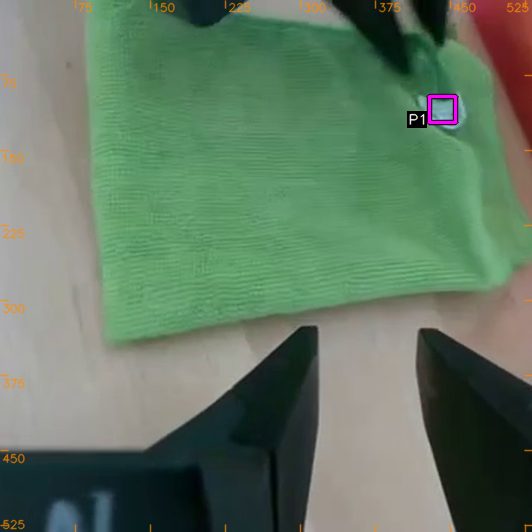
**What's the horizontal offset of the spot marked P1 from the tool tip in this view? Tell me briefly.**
Probably 5.2 cm to the right.

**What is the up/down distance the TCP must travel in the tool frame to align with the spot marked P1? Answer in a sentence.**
That's 4.2 cm up, gripper frame.

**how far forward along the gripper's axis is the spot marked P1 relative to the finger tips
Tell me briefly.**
Close to 19.0 cm.

